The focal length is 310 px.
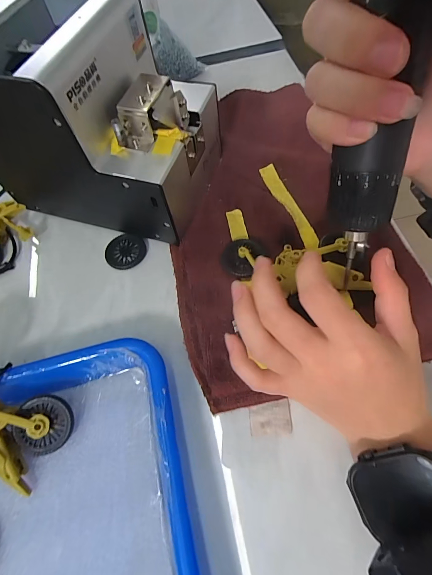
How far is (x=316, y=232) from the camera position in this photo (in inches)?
11.21

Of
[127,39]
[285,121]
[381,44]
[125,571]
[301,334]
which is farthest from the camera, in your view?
[285,121]

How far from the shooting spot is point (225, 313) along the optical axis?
0.835 ft

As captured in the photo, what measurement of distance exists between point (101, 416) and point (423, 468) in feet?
0.65

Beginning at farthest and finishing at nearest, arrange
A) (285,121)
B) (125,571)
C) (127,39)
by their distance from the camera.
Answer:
(285,121)
(127,39)
(125,571)

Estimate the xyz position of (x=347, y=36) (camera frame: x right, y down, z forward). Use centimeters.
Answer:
(5.3, -10.0, 12.3)

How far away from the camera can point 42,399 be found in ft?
0.70

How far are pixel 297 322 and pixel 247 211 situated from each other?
0.533 feet

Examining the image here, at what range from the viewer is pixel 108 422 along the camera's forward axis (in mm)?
222

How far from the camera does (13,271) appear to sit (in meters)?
0.30

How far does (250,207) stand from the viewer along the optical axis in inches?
11.75

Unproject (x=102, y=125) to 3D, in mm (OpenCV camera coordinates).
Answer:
(-90, -129, 245)

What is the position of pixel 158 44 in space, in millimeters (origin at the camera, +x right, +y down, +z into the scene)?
(-70, -298, 379)

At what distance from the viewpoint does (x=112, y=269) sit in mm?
289

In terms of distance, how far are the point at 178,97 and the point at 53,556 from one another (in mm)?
330

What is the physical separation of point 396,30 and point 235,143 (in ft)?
0.75

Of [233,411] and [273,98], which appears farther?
[273,98]

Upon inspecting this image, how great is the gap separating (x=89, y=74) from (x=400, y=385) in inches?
10.57

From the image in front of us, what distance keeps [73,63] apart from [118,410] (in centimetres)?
23.5

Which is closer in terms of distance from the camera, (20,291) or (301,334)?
(301,334)

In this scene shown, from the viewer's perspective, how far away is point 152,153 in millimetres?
239

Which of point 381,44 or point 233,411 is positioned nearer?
point 381,44

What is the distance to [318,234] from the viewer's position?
0.28 m
